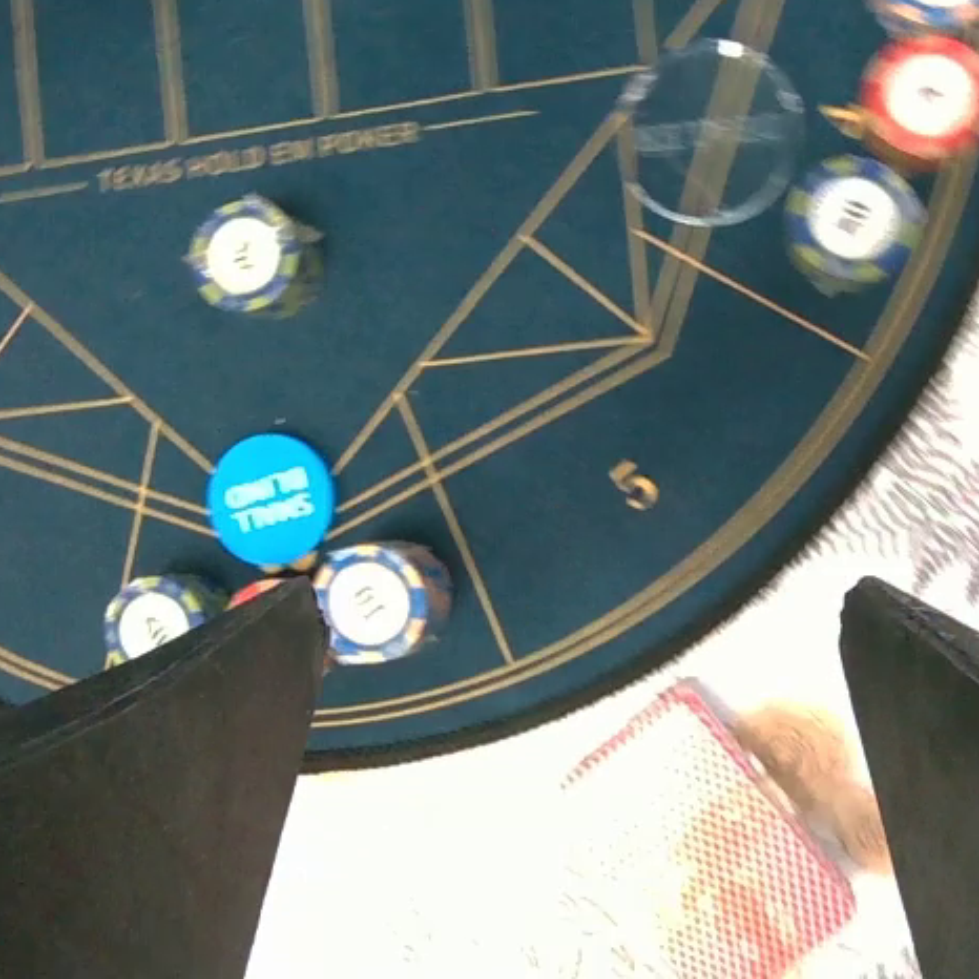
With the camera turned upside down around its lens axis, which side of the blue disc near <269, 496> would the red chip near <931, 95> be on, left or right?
left
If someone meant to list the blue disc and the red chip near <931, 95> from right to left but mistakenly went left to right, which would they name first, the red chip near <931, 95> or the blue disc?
the blue disc
